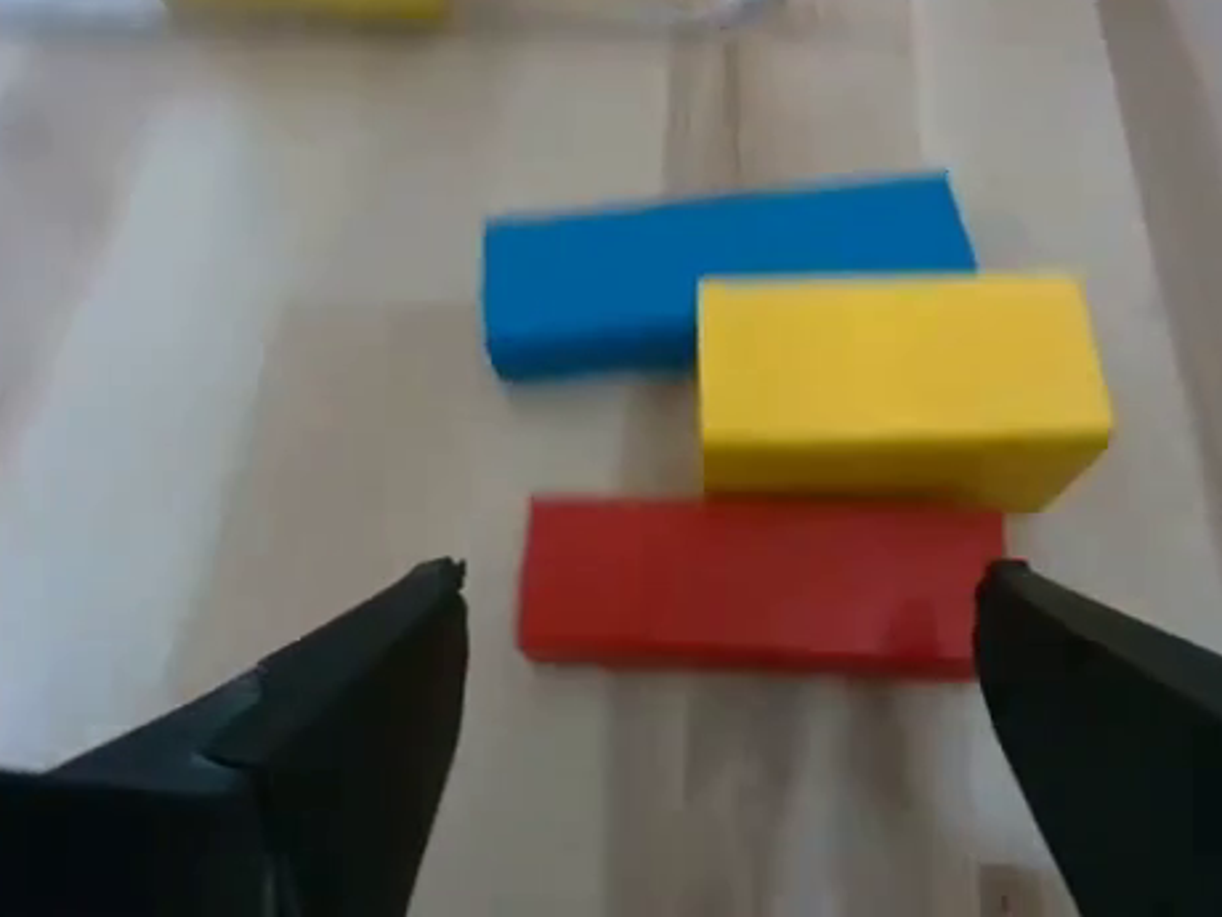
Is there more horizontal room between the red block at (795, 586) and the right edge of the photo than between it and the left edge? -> no
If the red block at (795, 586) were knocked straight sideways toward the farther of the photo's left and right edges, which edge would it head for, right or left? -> left
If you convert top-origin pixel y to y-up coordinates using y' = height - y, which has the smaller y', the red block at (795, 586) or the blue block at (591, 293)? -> the red block
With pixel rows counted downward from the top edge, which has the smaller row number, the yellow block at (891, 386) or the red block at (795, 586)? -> the yellow block
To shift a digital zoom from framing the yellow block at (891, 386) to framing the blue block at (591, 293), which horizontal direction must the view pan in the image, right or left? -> left
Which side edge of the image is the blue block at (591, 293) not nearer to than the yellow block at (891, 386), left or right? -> right
